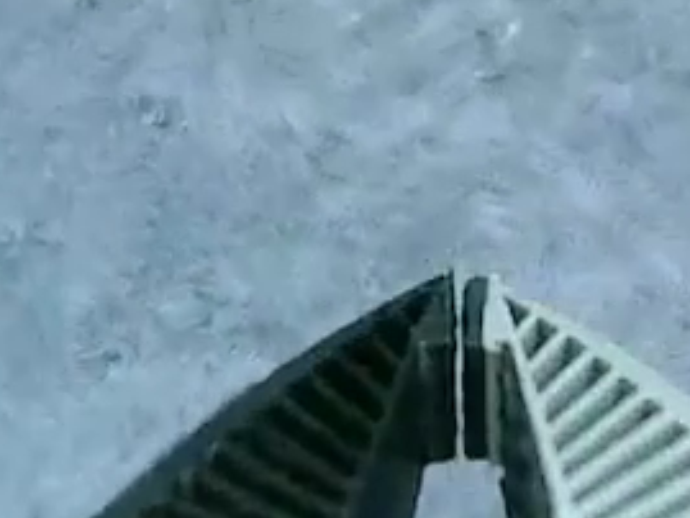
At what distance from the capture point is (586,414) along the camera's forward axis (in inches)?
4.02

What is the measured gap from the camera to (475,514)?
142mm

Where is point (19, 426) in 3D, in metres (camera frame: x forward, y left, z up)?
(0.152, 0.039, -0.020)

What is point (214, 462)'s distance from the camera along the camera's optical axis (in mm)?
100

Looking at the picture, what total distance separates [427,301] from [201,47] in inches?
1.85

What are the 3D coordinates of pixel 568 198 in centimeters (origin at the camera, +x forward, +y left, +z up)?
(13.8, -2.7, 0.7)

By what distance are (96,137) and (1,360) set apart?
0.097 ft

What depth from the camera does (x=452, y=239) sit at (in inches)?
5.56

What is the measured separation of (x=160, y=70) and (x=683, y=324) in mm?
72

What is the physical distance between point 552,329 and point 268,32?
0.183 feet

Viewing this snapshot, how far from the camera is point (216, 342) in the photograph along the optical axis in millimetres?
147

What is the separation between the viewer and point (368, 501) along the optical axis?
101 mm

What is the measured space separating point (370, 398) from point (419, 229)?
0.122 feet

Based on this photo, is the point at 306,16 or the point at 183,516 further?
the point at 306,16

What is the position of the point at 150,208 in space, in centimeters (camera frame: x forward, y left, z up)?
(14.9, 2.4, 0.6)

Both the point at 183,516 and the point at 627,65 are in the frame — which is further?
the point at 627,65

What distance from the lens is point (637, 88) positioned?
0.14 metres

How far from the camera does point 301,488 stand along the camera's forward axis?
0.10 metres

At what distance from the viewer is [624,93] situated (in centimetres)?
13.6

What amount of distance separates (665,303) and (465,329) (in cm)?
2.9
